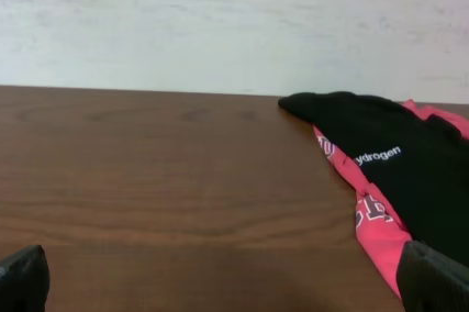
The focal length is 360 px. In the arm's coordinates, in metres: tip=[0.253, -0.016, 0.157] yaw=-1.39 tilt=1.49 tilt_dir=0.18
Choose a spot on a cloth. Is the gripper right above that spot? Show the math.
Cloth: pixel (456, 193)
Spot straight below the gripper: below the picture
Offset right in the picture ≈ 0.246 m
Offset up in the picture ≈ 0.227 m
Picture right, in the arm's axes = (cos(yaw), sin(yaw)) = (cos(-1.39), sin(-1.39)) = (0.180, -0.984)
Picture up, in the arm's axes = (-sin(yaw), cos(yaw)) = (0.984, 0.180)
Move = offset right × picture right + offset up × picture up = 0.246 × (0.180, -0.984) + 0.227 × (0.984, 0.180) = (0.268, -0.201) m
Goal = tip + move = (0.253, -0.016) + (0.268, -0.201) = (0.521, -0.217) m
Distance to move = √(0.268² + (-0.201)²) = 0.335 m
Lined up (within 0.02 m)? 0.335 ≥ 0.02, so no
